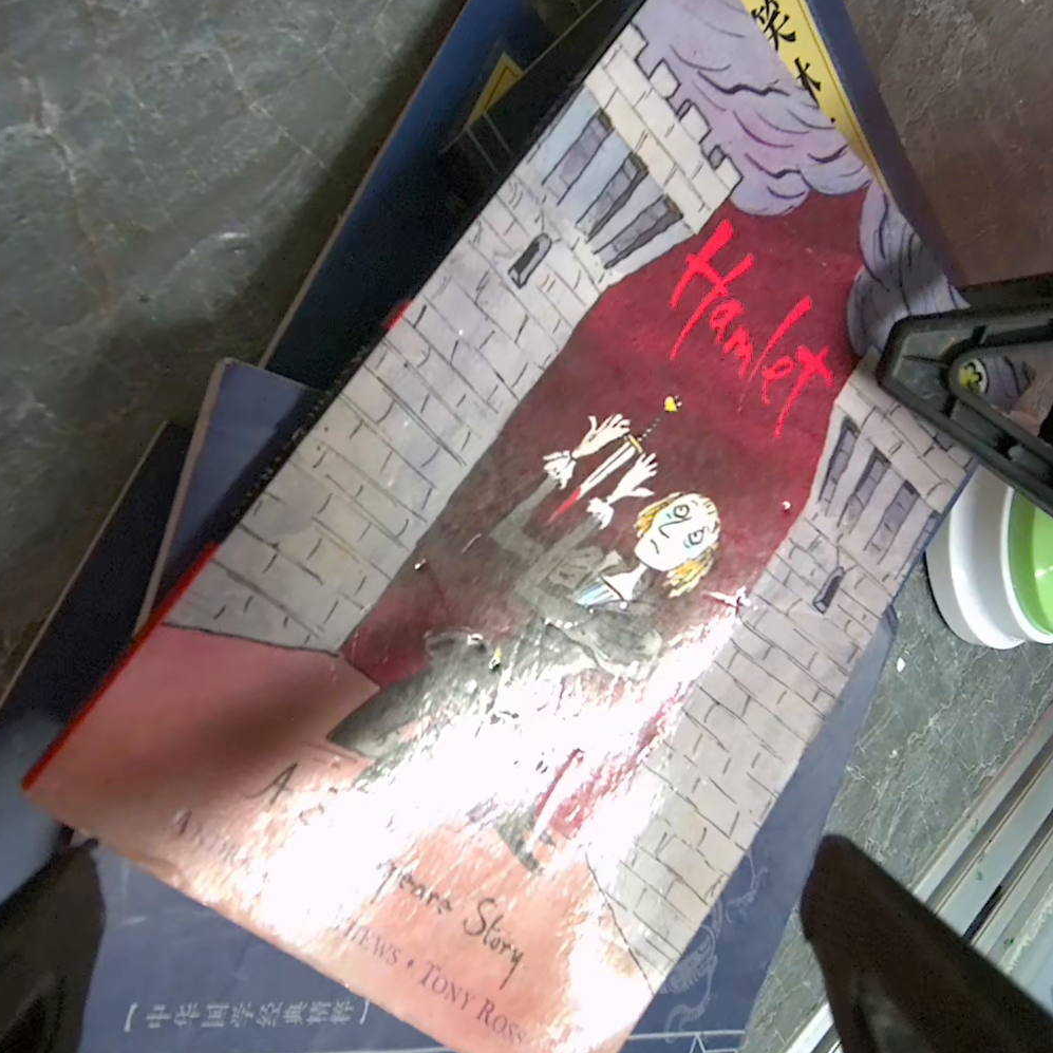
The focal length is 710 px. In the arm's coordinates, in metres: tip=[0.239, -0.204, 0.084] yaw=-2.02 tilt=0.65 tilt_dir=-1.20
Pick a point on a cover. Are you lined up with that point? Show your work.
Cover: pixel (458, 724)
Where the gripper would land, going straight down: (351, 763)
Error right in the image: about 0.022 m
Error up in the image: about 0.004 m
Image right, in the arm's axes = (cos(yaw), sin(yaw)) = (cos(-2.02), sin(-2.02)) = (-0.434, -0.901)
Image up, in the arm's axes = (-sin(yaw), cos(yaw)) = (0.901, -0.434)
Move = error right * image right + error up * image up = 0.022 * (-0.434, -0.901) + 0.004 * (0.901, -0.434) = (-0.006, -0.022) m
New position = tip + move = (0.239, -0.204) + (-0.006, -0.022) = (0.233, -0.226) m
Distance to move = sqrt((-0.006)^2 + (-0.022)^2) = 0.023 m
Lined up (within 0.02 m)? 0.023 >= 0.02, so no
